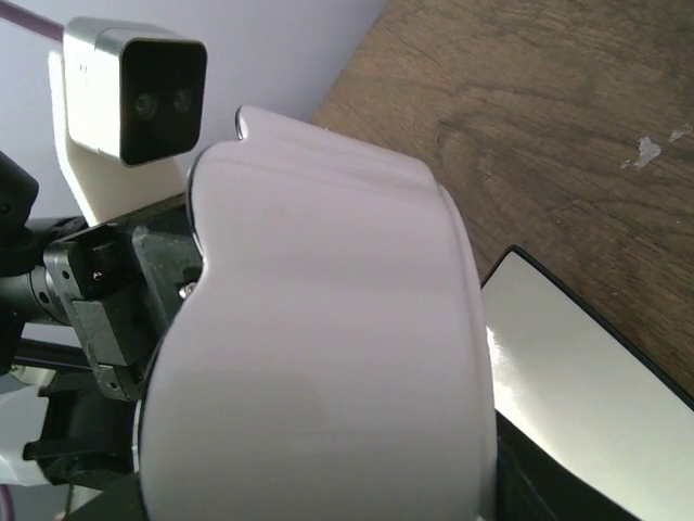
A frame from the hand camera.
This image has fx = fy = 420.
Query: How far are the surface at x=334, y=118 and the surface at x=332, y=185 from each other? Give it in cm.
Result: approximately 40.4 centimetres
Query: how far is it the surface at x=658, y=76 to the surface at x=246, y=244
Give it in cm.
Result: approximately 24.4 centimetres
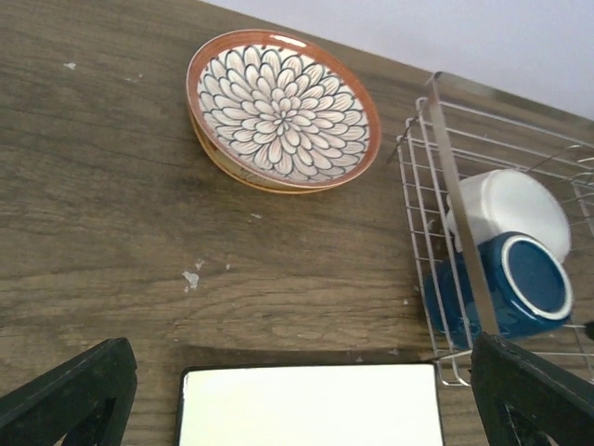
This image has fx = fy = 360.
Query: How far are the surface at x=575, y=59 and the surface at x=511, y=46 from each other? Give it in cm.
Result: approximately 12.0 centimetres
Query: how far is it the surface at x=577, y=256 to the surface at x=567, y=304
Give it in cm.
Result: approximately 28.2 centimetres
